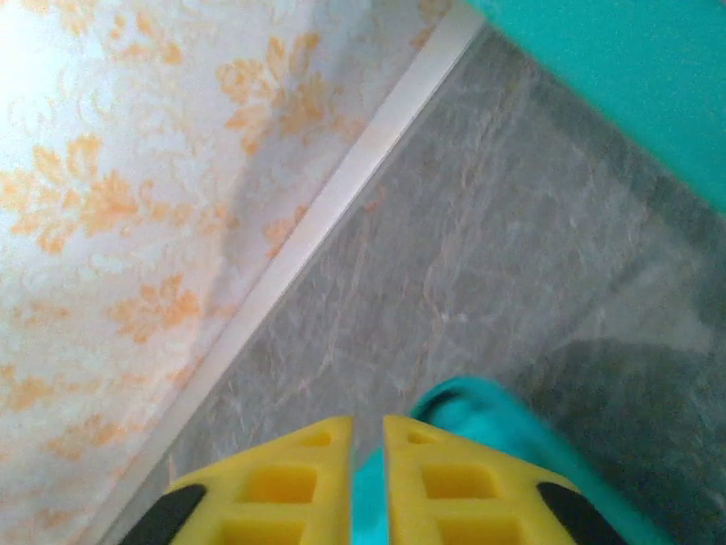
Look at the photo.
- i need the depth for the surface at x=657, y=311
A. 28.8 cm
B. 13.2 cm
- B
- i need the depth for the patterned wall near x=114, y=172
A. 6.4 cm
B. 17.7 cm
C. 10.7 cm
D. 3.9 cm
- B
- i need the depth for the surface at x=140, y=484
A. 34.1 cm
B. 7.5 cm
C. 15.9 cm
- A
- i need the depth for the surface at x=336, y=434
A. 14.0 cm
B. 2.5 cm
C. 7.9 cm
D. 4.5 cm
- C
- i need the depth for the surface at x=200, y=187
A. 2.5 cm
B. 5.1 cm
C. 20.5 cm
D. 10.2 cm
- C
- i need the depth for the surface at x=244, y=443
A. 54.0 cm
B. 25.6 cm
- B
